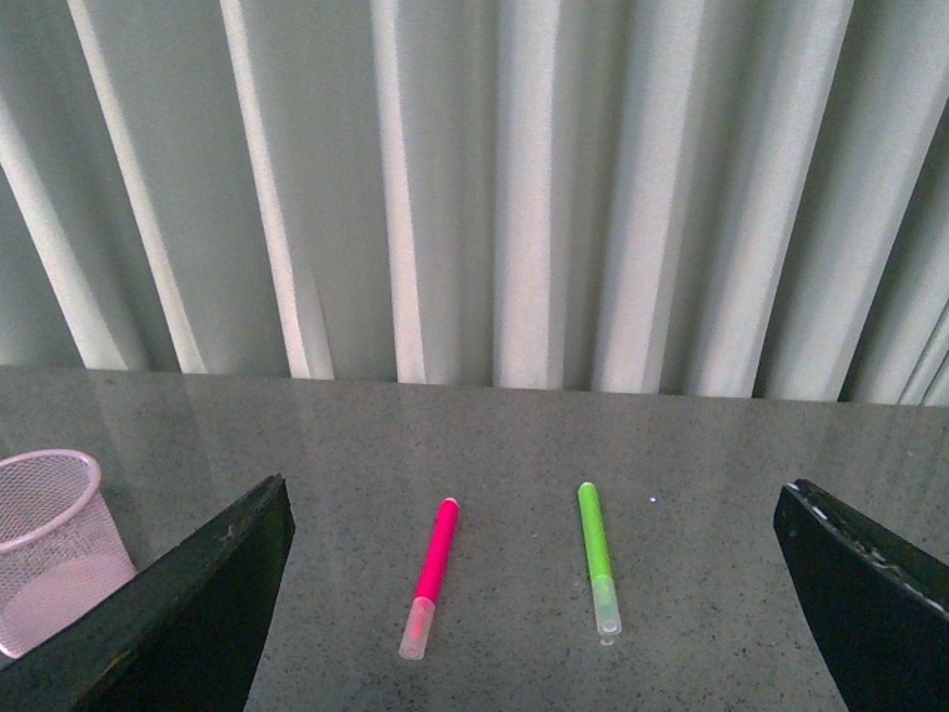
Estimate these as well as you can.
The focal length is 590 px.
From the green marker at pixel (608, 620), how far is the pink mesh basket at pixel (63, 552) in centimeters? 33.0
